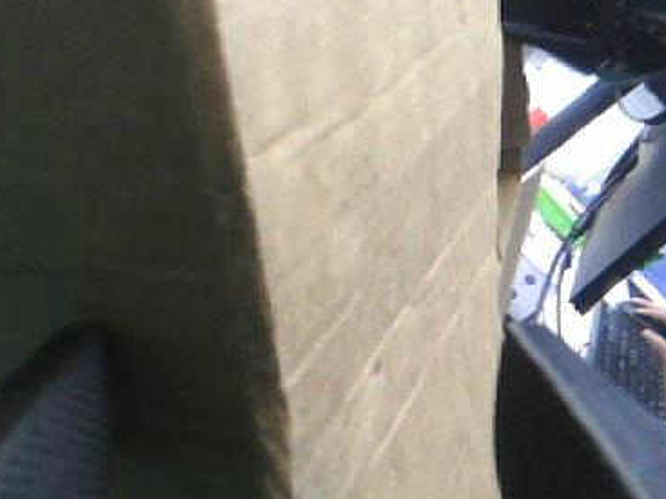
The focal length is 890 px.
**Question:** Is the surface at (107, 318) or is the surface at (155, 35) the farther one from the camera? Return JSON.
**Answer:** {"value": "surface at (107, 318)"}

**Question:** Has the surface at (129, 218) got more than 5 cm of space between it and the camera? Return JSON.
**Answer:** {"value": true}

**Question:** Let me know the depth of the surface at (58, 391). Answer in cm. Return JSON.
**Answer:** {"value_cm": 9.8}

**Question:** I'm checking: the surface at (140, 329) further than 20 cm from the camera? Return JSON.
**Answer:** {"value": false}

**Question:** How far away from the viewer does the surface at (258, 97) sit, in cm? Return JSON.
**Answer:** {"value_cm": 11.0}

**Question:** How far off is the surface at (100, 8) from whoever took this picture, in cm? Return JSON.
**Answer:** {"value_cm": 9.9}

